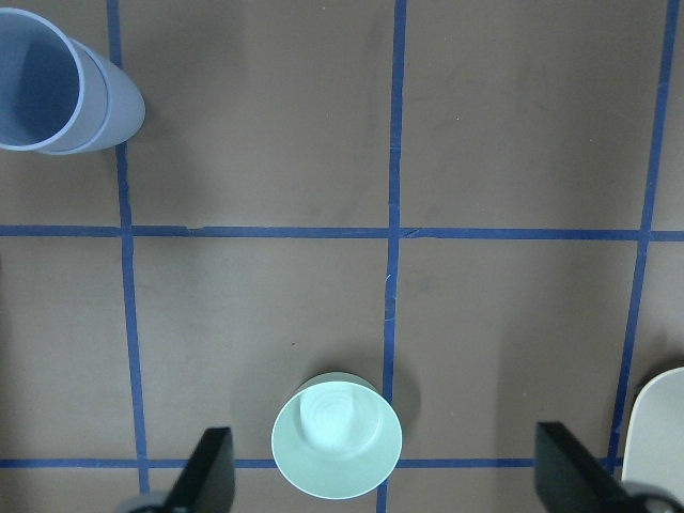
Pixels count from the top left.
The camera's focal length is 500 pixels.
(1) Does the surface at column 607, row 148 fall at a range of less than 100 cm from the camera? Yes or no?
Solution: yes
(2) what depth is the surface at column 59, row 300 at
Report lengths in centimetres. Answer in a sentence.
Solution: The camera is separated from the surface at column 59, row 300 by 46.9 cm.
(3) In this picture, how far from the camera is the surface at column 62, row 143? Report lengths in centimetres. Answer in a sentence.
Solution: Measured from the camera, the surface at column 62, row 143 is 30.9 cm away.
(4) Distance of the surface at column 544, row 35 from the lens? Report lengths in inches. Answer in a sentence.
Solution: Measured from the camera, the surface at column 544, row 35 is 16.9 in away.
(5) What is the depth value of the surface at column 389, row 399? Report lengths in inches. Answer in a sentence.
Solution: From the lens, the surface at column 389, row 399 is about 19.6 in away.
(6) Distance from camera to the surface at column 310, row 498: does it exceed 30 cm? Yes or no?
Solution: yes
